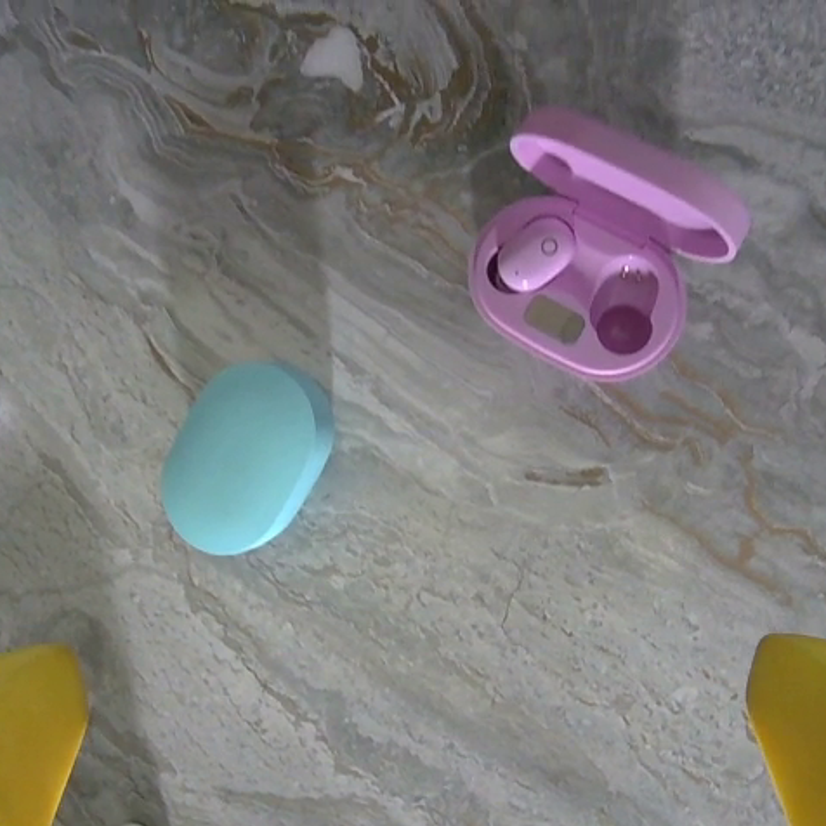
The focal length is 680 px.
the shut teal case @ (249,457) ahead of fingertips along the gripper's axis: 10.1 cm
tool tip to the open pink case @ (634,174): 11.0 cm
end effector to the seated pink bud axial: 10.6 cm
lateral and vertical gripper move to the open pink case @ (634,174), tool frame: 4.6 cm right / 5.8 cm up
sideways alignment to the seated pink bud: 3.0 cm right
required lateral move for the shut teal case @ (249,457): left
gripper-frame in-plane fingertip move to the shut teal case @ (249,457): 4.6 cm left / 2.1 cm down
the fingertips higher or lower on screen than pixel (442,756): higher
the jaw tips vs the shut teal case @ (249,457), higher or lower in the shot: lower
